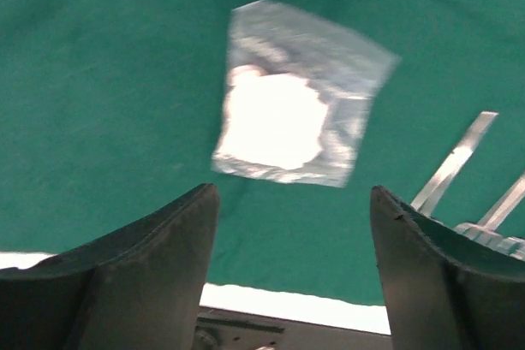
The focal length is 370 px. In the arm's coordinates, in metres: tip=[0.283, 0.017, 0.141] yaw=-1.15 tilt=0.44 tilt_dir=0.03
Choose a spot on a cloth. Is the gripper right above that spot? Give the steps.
Cloth: pixel (522, 24)
Spot straight below the gripper: (267, 89)
Error right in the image ≈ 0.190 m
Error up in the image ≈ 0.041 m
Image right, in the arm's axes = (cos(yaw), sin(yaw)) = (cos(-1.15), sin(-1.15)) = (0.408, -0.913)
Image up, in the arm's axes = (-sin(yaw), cos(yaw)) = (0.913, 0.408)
Move = error right * image right + error up * image up = 0.190 * (0.408, -0.913) + 0.041 * (0.913, 0.408) = (0.115, -0.157) m
Target = tip + move = (0.283, 0.017) + (0.115, -0.157) = (0.398, -0.140) m
Distance to move = sqrt(0.115^2 + (-0.157)^2) = 0.195 m
Lined up (within 0.02 m)? 0.195 >= 0.02, so no
